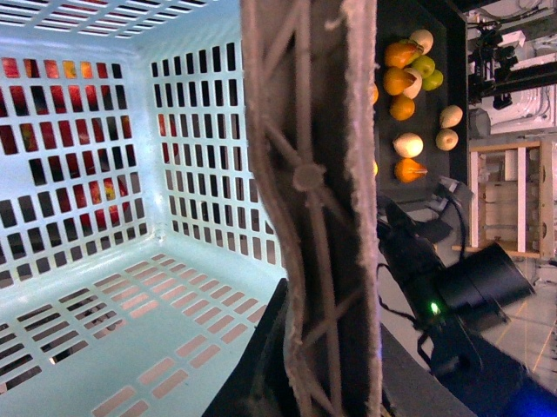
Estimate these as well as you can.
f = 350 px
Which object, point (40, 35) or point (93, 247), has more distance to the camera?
Point (93, 247).
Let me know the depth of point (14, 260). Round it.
28cm.
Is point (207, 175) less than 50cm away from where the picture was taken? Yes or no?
Yes.
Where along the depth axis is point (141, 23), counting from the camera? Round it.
26cm.
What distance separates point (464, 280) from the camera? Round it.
32cm.
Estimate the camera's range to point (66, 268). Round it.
31cm.
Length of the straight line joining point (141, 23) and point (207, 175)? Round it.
13cm.
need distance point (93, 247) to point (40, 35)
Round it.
18cm.
